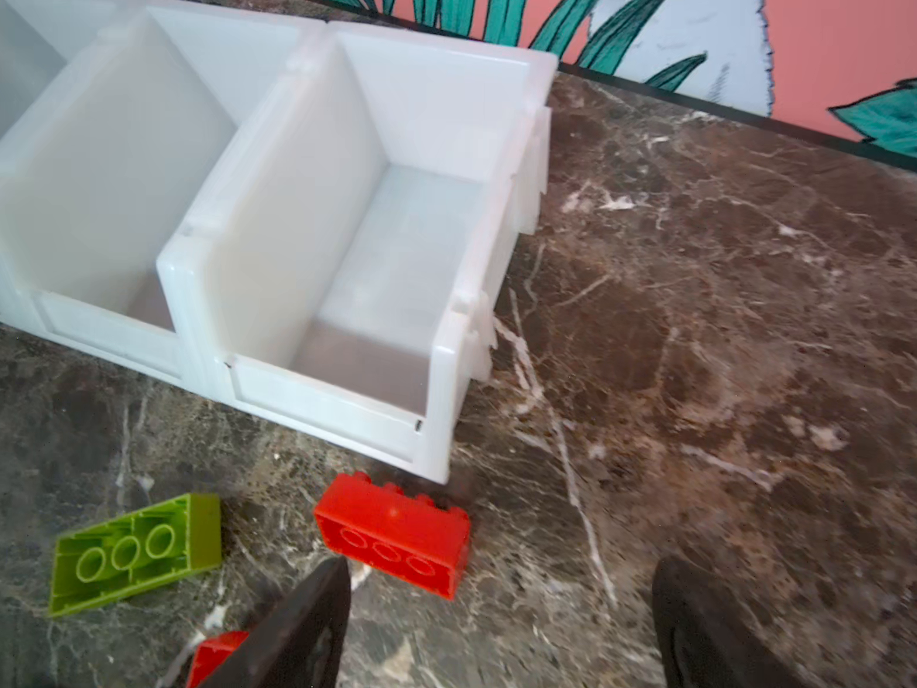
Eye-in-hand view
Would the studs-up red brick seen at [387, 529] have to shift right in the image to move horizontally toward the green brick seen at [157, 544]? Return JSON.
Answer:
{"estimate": "no"}
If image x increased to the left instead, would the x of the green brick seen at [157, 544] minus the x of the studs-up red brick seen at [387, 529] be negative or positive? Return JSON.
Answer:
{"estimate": "positive"}
